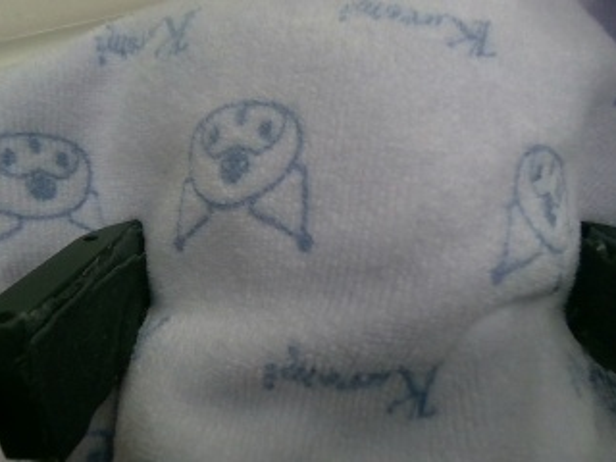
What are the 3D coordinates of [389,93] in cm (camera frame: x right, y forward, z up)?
(1.6, 7.9, 2.6)

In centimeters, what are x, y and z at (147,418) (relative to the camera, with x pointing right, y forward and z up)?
(-3.0, 7.8, -3.5)

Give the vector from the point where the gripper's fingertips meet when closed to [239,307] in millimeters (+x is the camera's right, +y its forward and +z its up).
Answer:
(-24, -32, -8)

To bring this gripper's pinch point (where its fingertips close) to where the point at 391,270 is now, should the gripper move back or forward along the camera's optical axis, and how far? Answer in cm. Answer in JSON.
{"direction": "back", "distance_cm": 3.7}

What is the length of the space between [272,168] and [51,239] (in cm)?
5.4

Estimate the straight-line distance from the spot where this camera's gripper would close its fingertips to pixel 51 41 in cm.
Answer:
11.7

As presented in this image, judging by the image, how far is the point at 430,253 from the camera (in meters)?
0.075

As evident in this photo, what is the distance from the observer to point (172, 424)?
0.253 feet

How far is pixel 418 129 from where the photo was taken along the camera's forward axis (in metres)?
0.078

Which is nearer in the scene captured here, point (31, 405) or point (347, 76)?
point (31, 405)

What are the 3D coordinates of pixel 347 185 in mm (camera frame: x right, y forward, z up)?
(7, 77, 8)

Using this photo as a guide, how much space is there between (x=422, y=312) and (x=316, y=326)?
19 millimetres

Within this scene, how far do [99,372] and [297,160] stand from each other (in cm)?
5.1

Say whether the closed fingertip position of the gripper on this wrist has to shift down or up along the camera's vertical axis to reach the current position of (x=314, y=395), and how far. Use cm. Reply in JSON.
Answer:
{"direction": "down", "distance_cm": 2.4}

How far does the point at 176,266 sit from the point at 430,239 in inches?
1.98

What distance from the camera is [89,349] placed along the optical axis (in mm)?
68

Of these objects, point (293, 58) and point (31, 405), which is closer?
point (31, 405)

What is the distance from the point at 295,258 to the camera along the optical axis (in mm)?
78

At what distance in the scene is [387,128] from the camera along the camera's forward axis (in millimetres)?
78

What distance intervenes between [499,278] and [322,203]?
35 millimetres

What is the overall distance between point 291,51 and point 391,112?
0.077ft

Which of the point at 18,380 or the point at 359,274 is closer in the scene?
the point at 18,380

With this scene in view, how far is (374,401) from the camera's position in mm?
78

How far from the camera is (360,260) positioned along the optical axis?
7.6cm

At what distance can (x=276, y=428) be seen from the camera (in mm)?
78
